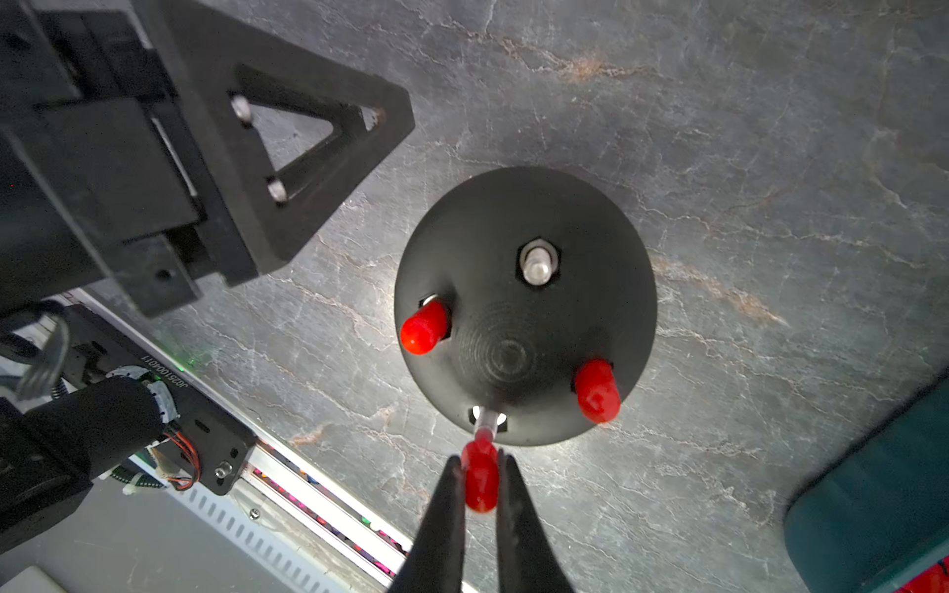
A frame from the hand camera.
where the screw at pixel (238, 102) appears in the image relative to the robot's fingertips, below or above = above
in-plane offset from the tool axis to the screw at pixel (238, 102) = left by 6.6 centimeters / up by 9.0 centimeters
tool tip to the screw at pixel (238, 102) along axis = 3.9 centimeters
